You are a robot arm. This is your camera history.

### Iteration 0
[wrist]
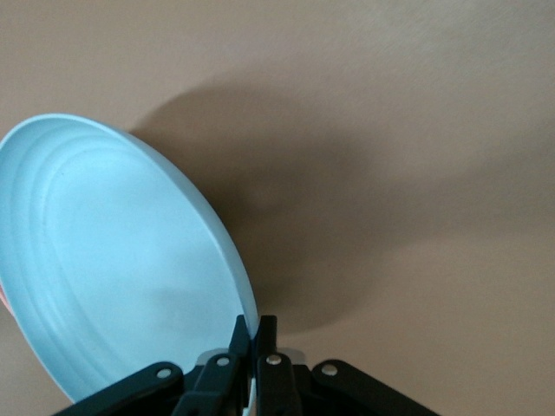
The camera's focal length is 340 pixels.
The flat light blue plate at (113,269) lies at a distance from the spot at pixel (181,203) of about 69 mm.

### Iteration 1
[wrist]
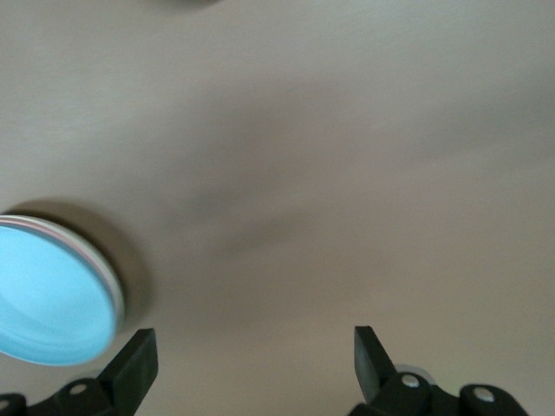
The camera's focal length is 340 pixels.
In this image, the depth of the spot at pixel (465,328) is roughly 374 mm.
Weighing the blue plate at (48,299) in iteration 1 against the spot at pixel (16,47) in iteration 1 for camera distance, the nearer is the spot at pixel (16,47) in iteration 1.
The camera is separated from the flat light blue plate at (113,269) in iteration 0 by 191 mm.
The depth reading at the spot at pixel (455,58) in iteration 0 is 174 mm.
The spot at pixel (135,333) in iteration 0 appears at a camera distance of 200 mm.
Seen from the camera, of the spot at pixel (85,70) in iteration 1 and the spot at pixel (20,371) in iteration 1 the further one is the spot at pixel (20,371) in iteration 1.
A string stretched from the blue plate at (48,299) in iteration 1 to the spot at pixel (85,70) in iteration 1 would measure 256 mm.
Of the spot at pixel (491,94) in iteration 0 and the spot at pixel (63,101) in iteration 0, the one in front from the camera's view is the spot at pixel (491,94) in iteration 0.
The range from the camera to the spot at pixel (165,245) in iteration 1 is 364 mm.
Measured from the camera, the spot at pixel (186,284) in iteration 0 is 178 mm away.
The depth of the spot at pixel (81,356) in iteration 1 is 393 mm.
